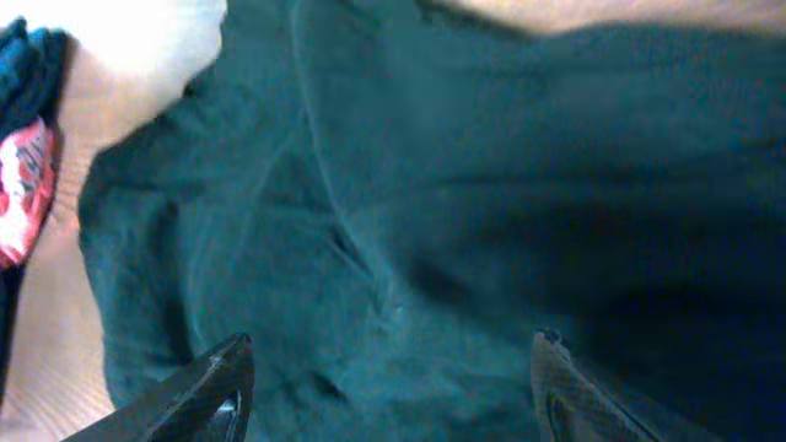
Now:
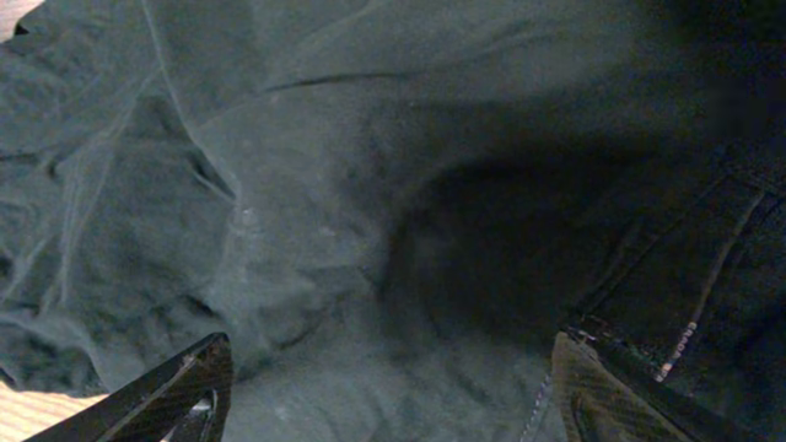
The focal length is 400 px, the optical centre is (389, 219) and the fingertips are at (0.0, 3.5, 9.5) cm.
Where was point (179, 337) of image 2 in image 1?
[306, 416]
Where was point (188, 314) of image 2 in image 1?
[315, 394]
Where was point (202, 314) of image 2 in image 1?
[329, 395]
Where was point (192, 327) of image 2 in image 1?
[318, 407]
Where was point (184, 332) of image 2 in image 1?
[311, 412]
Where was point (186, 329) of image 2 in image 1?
[312, 409]
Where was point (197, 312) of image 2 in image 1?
[324, 392]
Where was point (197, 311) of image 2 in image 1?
[324, 391]
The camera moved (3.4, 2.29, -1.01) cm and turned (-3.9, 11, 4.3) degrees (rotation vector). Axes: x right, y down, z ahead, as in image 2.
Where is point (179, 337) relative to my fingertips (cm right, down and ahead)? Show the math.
In image 1: (306, 416)
Lens distortion: small
Corrected for the turn = (306, 416) rotated by (3.9, -11, -4.3) degrees = (241, 402)
Disparity in y = 402 − 337 = 65 px
Pixels from centre = 402 − 219 = 183 px
Depth = (focal length × move down − pixels from centre × move ahead) ÷ disparity = (400 × 2.29 − 183 × (-1.01)) ÷ 65 = (916 − (-184.83)) ÷ 65 = 1100.83 ÷ 65 = 16.9 cm
Right of the camera = (x − centre x) × depth ÷ focal length = (179 − 389) × 16.9 ÷ 400 = -8.9 cm
Down from the camera = (y − centre y) × depth ÷ focal length = (337 − 219) × 16.9 ÷ 400 = 5.0 cm
Offset = (right, down, depth) − fingertips = (-8.9, 5.0, 16.9) − (0.0, 3.5, 9.5) = (-8.9, 1.5, 7.4) cm
Would the fingertips close on that exact spot? no
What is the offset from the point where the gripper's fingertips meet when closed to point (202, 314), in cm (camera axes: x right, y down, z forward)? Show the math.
In image 1: (329, 395)
Lens distortion: small
Corrected for the turn = (329, 395) rotated by (3.9, -11, -4.3) degrees = (263, 377)
Disparity in y = 377 − 314 = 63 px
Pixels from centre = 377 − 219 = 158 px
Depth = (focal length × move down − pixels from centre × move ahead) ÷ disparity = (400 × 2.29 − 158 × (-1.01)) ÷ 63 = (916 − (-159.58)) ÷ 63 = 1075.58 ÷ 63 = 17.1 cm
Right of the camera = (x − centre x) × depth ÷ focal length = (202 − 389) × 17.1 ÷ 400 = -8.0 cm
Down from the camera = (y − centre y) × depth ÷ focal length = (314 − 219) × 17.1 ÷ 400 = 4.1 cm
Offset = (right, down, depth) − fingertips = (-8.0, 4.1, 17.1) − (0.0, 3.5, 9.5) = (-8.0, 0.6, 7.6) cm
Would the fingertips close on that exact spot? no
